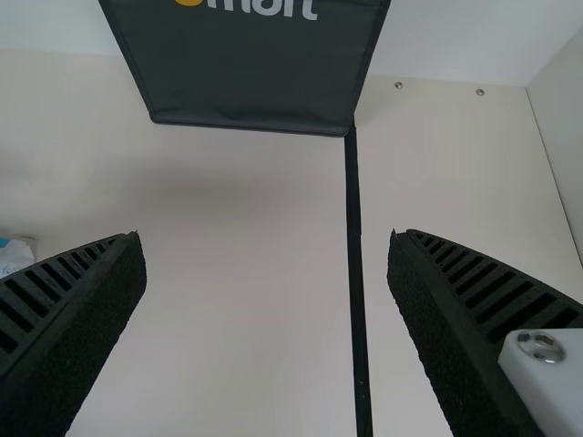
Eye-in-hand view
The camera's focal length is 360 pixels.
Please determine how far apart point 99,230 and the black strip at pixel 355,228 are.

That's roughly 331 mm.

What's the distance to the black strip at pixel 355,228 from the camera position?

It's 481 mm away.

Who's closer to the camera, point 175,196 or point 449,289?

That would be point 449,289.

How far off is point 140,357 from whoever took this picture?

About 394 mm.

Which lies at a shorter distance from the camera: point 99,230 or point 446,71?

It's point 99,230.

